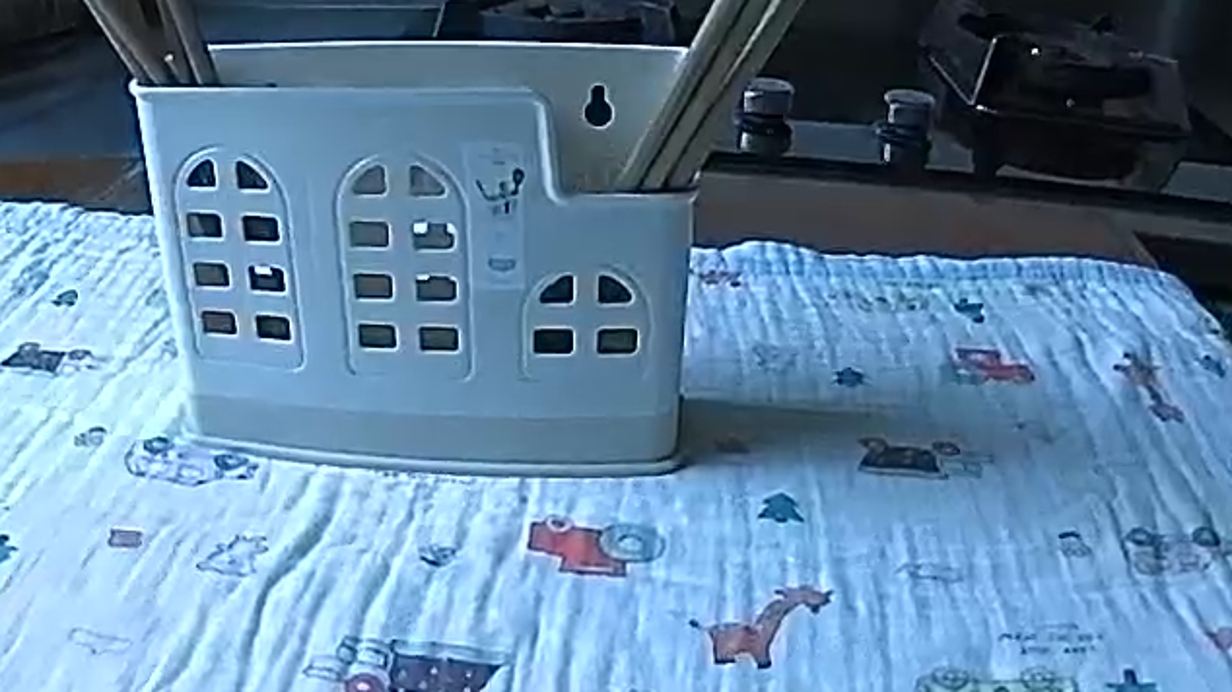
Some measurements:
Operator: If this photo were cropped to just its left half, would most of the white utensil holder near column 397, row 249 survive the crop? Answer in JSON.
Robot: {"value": "yes"}
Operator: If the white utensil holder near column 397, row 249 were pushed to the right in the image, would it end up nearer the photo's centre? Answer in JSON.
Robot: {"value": "yes"}
